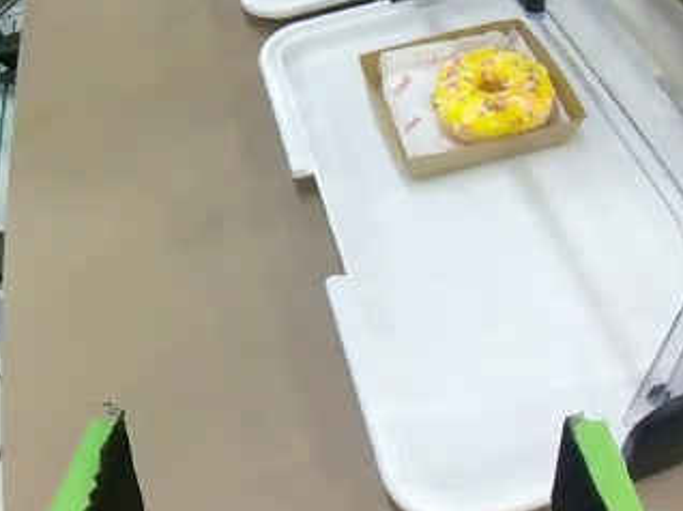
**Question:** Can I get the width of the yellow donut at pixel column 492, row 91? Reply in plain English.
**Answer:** Measured across, the yellow donut at pixel column 492, row 91 comes to 9.2 centimetres.

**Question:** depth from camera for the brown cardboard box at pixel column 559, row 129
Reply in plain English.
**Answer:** The brown cardboard box at pixel column 559, row 129 sits 55.7 centimetres from the camera.

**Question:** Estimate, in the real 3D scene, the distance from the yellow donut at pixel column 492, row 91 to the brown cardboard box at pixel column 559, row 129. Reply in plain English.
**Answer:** The estimated distance from the brown cardboard box at pixel column 559, row 129 to the yellow donut at pixel column 492, row 91 is 6.0 centimetres.

